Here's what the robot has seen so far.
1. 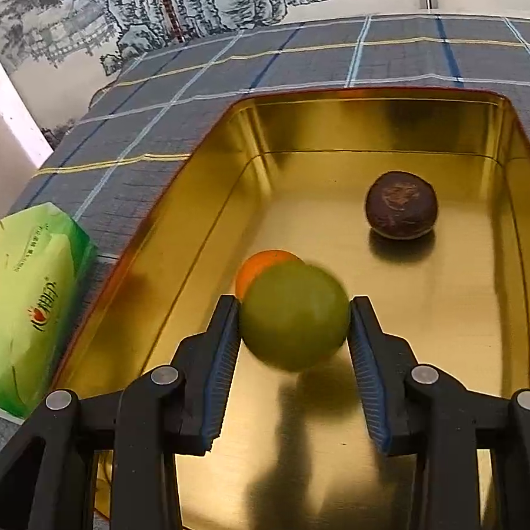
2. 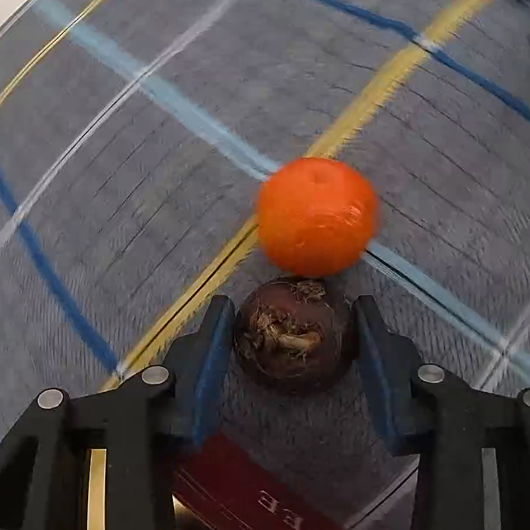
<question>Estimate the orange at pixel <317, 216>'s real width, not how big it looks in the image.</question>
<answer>About 3.9 cm across.</answer>
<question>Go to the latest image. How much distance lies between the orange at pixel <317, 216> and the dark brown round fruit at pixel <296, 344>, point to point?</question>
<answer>Roughly 3.8 cm.</answer>
